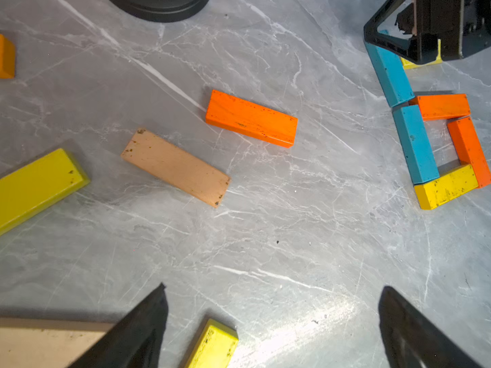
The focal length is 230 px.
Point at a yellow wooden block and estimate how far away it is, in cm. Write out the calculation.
Location: (458, 181)
Endpoints: (441, 176), (451, 199)
Size in pixels = √((451 − 441)² + (199 − 176)²) = 25 px
Physical size ≈ 3.0 cm
Distance from the camera = focal length × physical size ÷ size in pixels = 230 × 3.0 ÷ 25 = 27.6 cm
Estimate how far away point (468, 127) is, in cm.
31.4
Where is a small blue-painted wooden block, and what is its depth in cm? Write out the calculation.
Location: (410, 126)
Endpoints: (402, 148), (428, 140)
Size in pixels = √((428 − 402)² + (148 − 140)²) = 27 px
Physical size ≈ 3.4 cm
Distance from the camera = focal length × physical size ÷ size in pixels = 230 × 3.4 ÷ 27 = 29.0 cm
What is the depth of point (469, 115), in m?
0.339
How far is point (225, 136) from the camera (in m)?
0.228
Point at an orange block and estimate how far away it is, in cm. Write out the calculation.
Location: (233, 113)
Endpoints: (208, 106), (295, 132)
Size in pixels = √((295 − 208)² + (132 − 106)²) = 91 px
Physical size ≈ 8.7 cm
Distance from the camera = focal length × physical size ÷ size in pixels = 230 × 8.7 ÷ 91 = 22.0 cm
